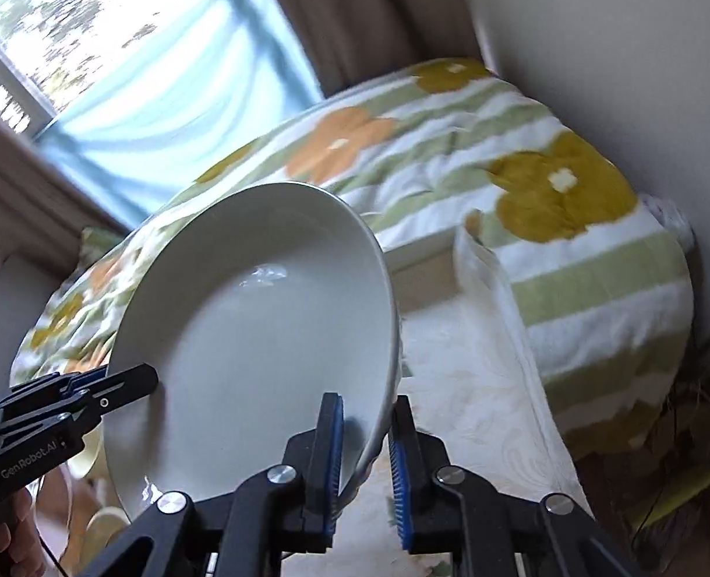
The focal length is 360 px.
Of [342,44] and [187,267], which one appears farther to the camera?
[342,44]

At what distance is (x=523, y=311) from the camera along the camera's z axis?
424 millimetres

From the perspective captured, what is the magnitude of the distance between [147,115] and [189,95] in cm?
18.8

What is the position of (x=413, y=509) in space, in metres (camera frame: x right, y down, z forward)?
(0.013, 0.048, 0.067)

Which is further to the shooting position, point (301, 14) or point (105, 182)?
point (105, 182)

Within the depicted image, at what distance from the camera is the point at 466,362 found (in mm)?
243

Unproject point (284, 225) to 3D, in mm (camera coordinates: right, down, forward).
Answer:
(-34, -31, 170)

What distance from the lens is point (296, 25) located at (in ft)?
2.983

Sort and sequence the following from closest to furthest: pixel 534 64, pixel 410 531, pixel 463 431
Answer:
pixel 410 531 → pixel 463 431 → pixel 534 64

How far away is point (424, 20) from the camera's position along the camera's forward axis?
2.999 ft

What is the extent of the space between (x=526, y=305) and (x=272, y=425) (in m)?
0.384

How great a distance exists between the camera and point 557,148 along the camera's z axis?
53.9 cm

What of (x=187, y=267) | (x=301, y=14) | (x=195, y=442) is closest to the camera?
(x=195, y=442)

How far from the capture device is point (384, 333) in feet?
0.423

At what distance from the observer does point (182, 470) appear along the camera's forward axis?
15.3cm

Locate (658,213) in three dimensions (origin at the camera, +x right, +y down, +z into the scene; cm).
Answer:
(54.7, -15.1, 46.6)

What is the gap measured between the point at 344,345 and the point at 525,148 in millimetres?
614

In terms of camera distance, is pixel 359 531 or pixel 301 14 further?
pixel 301 14

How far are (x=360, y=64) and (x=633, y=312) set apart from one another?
3.509 feet

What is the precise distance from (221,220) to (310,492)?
154 millimetres

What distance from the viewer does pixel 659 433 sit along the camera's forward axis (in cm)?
45.1

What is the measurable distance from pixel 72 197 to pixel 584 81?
5.934 ft

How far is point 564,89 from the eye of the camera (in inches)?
26.04
